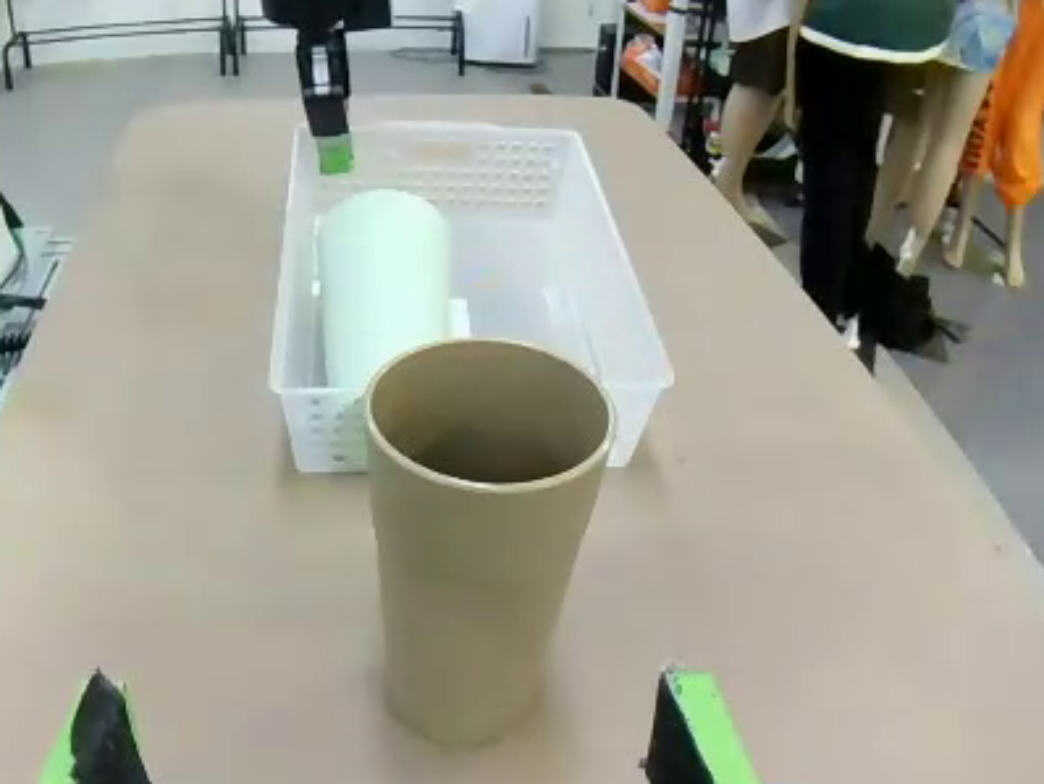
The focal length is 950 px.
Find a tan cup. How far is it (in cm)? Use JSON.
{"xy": [489, 431], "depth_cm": 37.4}
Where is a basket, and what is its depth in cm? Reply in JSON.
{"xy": [541, 266], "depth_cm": 72.6}
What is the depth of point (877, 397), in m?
0.598
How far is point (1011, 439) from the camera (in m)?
1.907
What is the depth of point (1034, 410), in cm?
200.1
